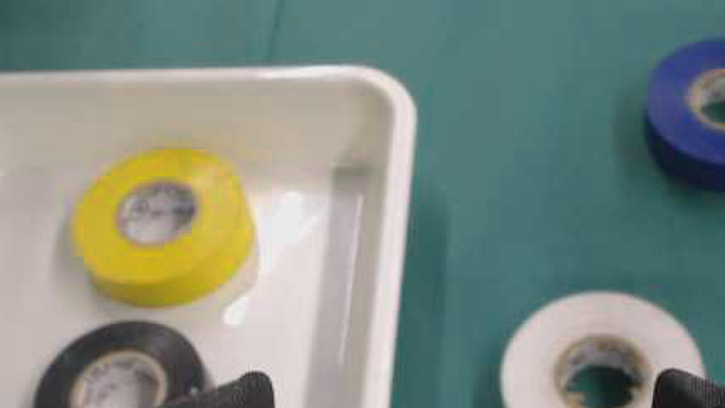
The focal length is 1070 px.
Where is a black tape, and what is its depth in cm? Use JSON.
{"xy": [145, 356], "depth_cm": 41.6}
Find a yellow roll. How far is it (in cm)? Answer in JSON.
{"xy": [163, 230], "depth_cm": 45.2}
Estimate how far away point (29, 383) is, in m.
0.440
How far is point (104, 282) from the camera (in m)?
0.444
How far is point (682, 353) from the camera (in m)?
0.403
